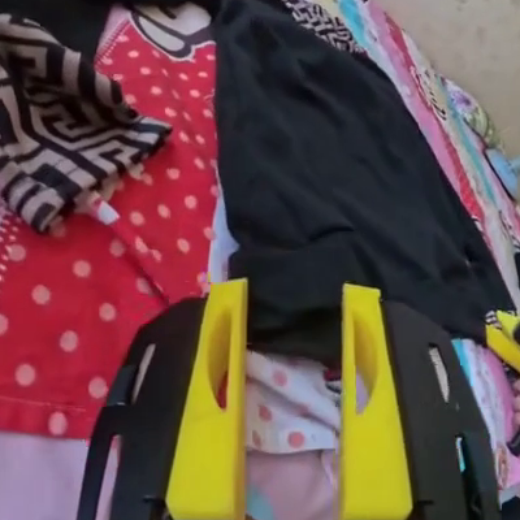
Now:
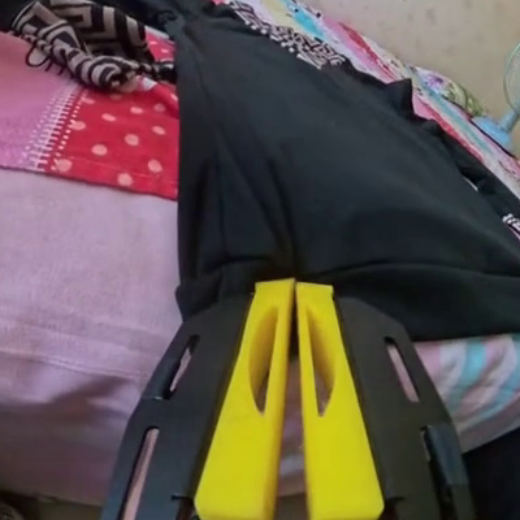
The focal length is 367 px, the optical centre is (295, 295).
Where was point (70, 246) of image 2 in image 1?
[8, 513]
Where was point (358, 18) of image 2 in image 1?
[404, 14]
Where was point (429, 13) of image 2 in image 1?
[479, 31]
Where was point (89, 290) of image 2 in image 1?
out of view
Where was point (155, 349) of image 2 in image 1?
out of view
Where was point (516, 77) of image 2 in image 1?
out of view
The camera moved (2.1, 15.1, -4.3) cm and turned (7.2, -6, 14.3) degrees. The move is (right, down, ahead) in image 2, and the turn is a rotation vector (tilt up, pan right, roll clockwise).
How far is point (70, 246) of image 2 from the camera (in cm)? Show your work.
In image 1: (8, 513)
Lens distortion: too large to triangulate
Estimated depth ≈ 14.7 cm
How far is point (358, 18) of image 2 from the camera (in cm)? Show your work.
In image 1: (404, 14)
Lens distortion: too large to triangulate
Estimated depth ≈ 143.1 cm
